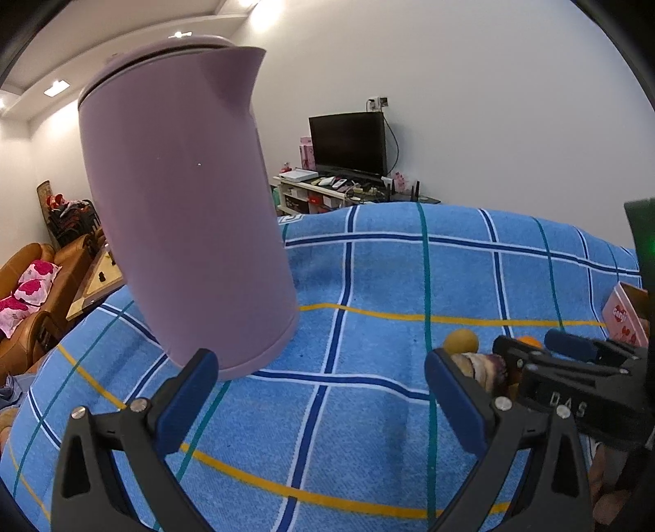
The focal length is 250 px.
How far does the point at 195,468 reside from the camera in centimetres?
11.0

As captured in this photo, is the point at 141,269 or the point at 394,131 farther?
the point at 394,131

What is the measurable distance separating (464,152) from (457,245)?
1279mm

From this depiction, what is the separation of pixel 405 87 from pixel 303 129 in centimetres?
127.7

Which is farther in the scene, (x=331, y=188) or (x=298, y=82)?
(x=298, y=82)

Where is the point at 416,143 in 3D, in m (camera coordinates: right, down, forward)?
(0.596, -0.852, 1.314)

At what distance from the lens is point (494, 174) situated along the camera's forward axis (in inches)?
39.39

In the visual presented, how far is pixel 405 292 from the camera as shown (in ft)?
0.718

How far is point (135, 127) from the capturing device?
0.258 feet

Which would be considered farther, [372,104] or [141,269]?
[372,104]

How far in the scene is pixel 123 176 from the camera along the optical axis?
90 mm

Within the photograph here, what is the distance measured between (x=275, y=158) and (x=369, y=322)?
3166 millimetres

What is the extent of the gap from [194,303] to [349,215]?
18.7cm

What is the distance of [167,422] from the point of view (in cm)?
6.1

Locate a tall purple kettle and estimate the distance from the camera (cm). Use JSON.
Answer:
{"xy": [184, 213], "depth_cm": 11.4}

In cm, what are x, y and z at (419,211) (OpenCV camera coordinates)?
(10.8, -7.5, 25.1)

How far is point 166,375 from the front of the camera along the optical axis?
177 mm

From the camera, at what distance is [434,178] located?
1.331 m
